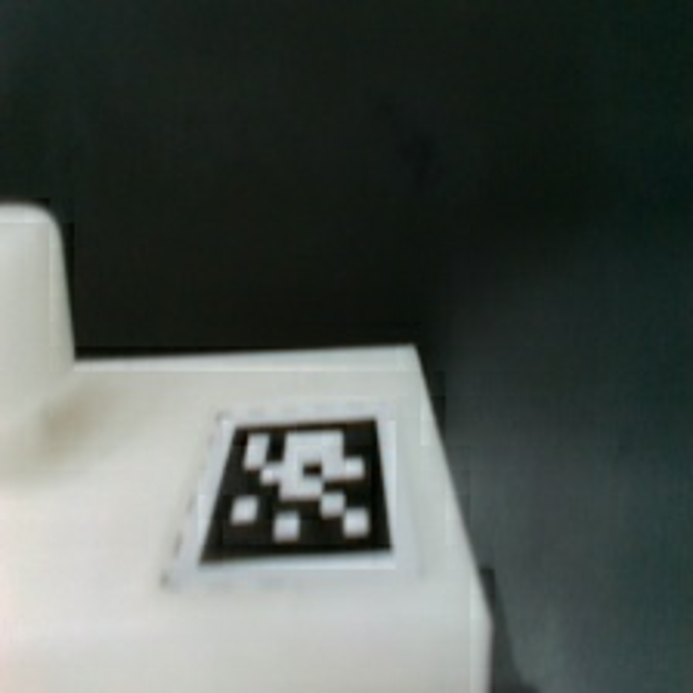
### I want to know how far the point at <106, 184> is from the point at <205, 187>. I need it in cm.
Approximately 1.9 cm.

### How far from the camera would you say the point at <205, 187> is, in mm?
Depth: 94 mm.

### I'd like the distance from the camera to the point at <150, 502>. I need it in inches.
Around 2.3 in.

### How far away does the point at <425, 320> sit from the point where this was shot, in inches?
Approximately 3.9 in.

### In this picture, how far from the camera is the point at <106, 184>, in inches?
It's about 3.7 in away.

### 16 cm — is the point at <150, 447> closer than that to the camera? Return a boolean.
true

